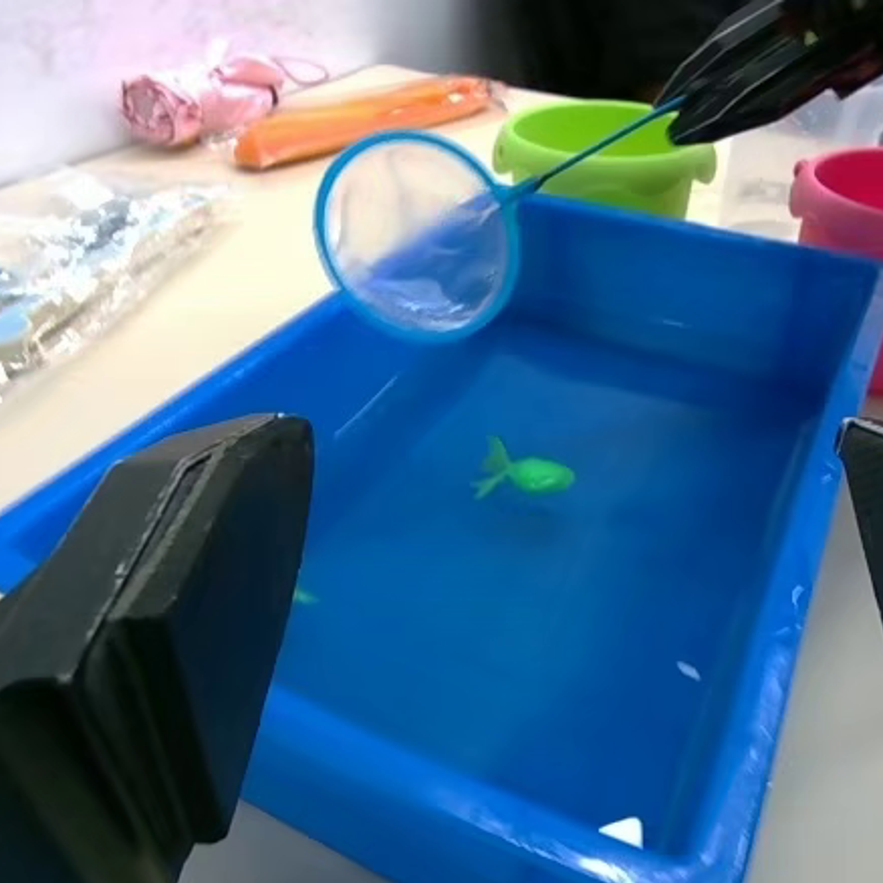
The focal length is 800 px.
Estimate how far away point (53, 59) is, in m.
0.62
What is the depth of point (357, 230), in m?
0.29
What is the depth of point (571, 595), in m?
0.27
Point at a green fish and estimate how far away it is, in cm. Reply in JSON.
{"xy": [537, 474], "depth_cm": 31.3}
